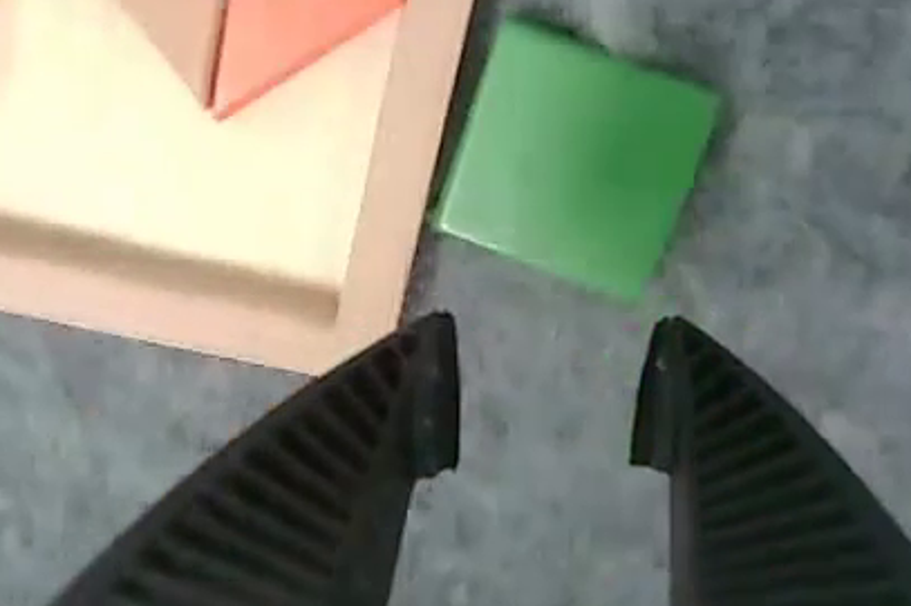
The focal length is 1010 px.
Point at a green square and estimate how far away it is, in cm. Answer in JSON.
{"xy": [583, 144], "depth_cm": 15.3}
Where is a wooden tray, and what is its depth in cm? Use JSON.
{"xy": [25, 166], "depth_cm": 15.8}
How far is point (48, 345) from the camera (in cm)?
16.9
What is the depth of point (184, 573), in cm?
8.4
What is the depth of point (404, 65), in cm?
15.0
